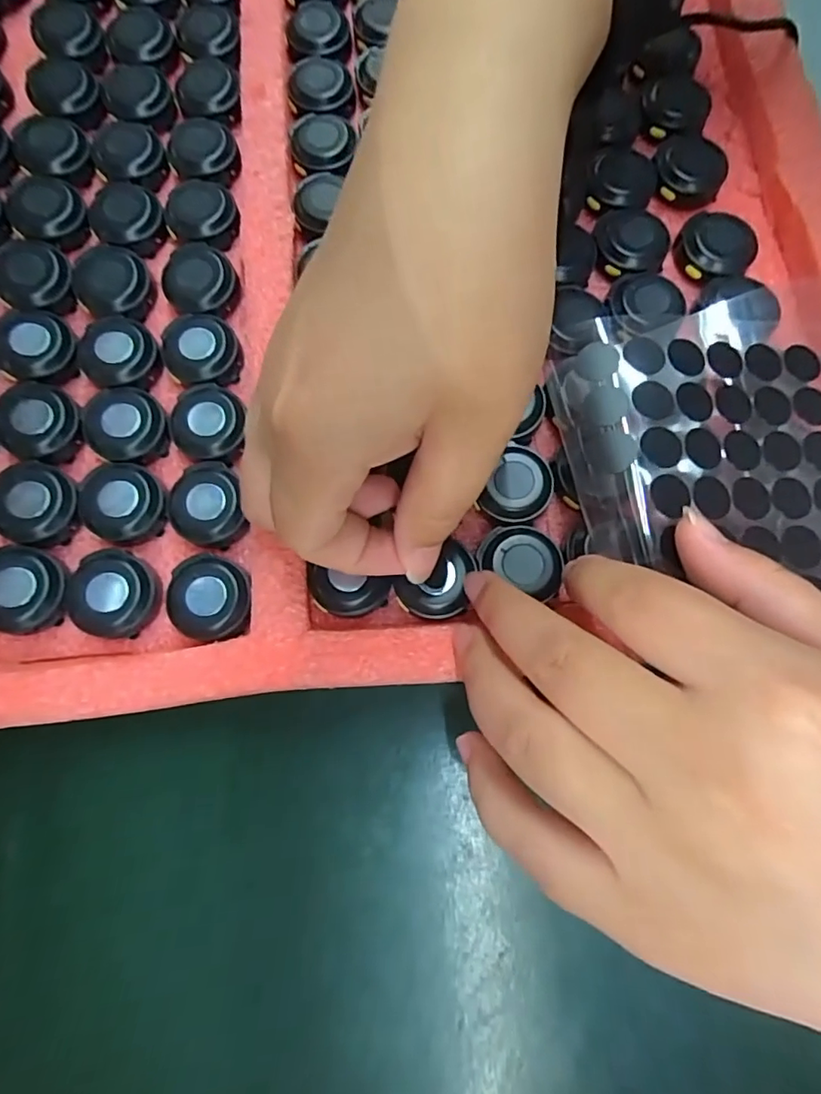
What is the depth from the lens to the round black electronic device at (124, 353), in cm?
21.6
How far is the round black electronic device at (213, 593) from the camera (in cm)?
19.4
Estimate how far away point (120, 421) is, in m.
0.202
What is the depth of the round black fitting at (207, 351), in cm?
21.9
